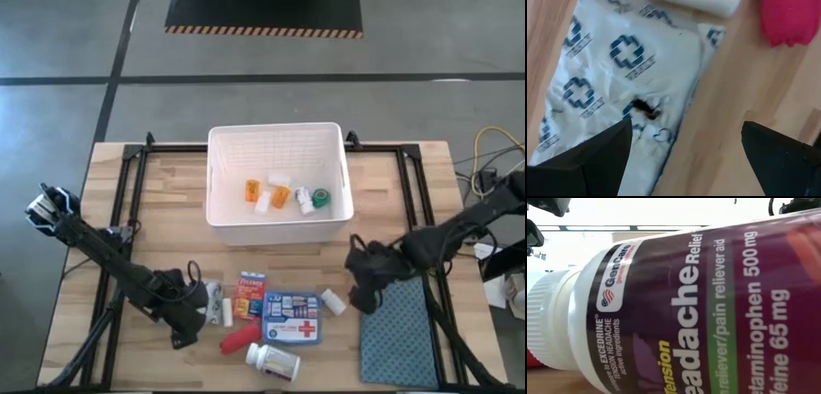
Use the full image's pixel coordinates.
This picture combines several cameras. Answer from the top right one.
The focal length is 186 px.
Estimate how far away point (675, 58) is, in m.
0.134
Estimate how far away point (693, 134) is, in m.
0.211
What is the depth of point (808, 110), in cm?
22.1
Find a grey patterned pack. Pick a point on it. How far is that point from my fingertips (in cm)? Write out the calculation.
Where the fingertips would meet: at (687, 127), depth: about 11.0 cm
Grey patterned pack: at (617, 88), depth: about 13.7 cm
Ahead = object depth - fingertip depth = 13.7 - 11.0 = 2.7 cm
Right of the fingertips: about -4.9 cm
Down from the fingertips: about -2.4 cm
Distance = sqrt(ahead^2 + right^2 + down^2) = sqrt(2.7^2 + (-4.9)^2 + (-2.4)^2) = 6.1 cm
